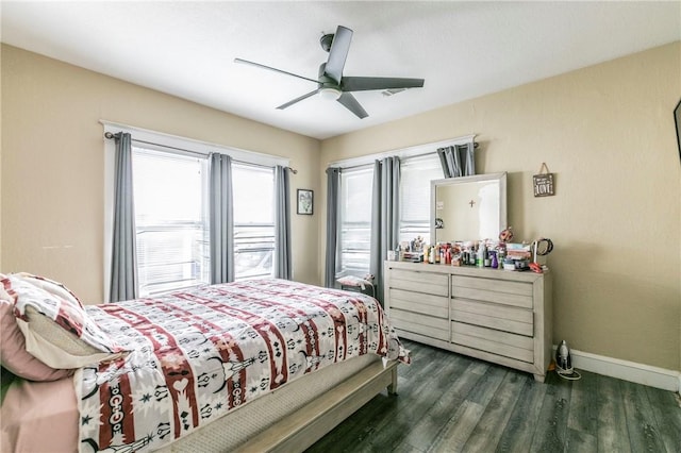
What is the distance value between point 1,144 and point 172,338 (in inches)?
88.6

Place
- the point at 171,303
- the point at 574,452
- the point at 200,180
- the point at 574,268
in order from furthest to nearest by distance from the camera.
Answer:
the point at 200,180, the point at 574,268, the point at 171,303, the point at 574,452

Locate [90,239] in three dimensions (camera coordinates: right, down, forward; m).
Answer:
(-2.24, 0.12, 2.67)

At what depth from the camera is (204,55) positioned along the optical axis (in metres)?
2.43

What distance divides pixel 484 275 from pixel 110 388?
2693 millimetres

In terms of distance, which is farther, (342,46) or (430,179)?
(430,179)

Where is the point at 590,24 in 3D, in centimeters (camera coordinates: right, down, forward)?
(174, -141, 207)

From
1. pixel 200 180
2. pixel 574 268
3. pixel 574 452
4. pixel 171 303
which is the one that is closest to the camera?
pixel 574 452

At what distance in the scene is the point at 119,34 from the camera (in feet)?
7.09

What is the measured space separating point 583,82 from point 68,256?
476 centimetres

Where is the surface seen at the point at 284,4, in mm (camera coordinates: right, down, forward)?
(-353, -1402, 1876)

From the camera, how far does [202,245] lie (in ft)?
11.3

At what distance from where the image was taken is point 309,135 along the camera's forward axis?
4.58 metres

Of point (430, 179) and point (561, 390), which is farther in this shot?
point (430, 179)

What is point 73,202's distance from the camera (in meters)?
2.58

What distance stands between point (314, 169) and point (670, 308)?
13.5 feet

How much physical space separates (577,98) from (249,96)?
3.16 metres

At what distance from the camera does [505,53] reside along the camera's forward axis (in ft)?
7.91

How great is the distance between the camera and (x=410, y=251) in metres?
3.45

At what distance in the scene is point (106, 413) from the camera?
1.02 meters

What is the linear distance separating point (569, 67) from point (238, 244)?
3867mm

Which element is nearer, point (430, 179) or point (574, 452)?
point (574, 452)

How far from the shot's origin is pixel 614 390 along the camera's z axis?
7.47ft
